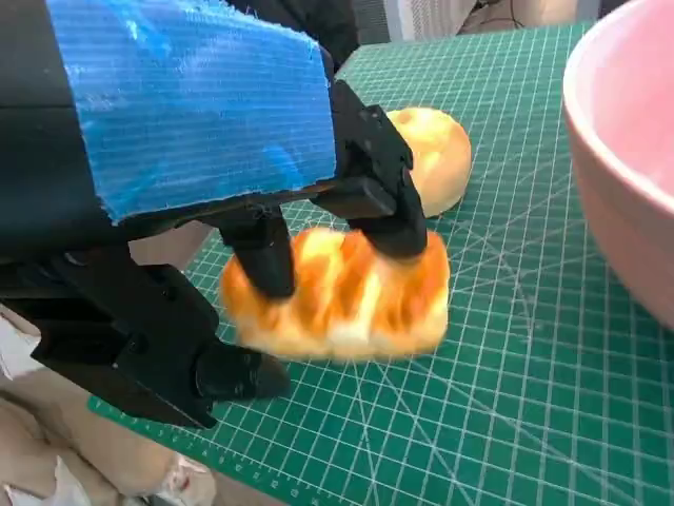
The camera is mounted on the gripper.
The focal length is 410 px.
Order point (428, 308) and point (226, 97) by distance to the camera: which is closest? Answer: Point (226, 97)
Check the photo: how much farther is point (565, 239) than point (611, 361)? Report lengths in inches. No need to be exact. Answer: Roughly 2 inches
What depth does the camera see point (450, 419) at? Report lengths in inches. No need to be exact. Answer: Roughly 7 inches
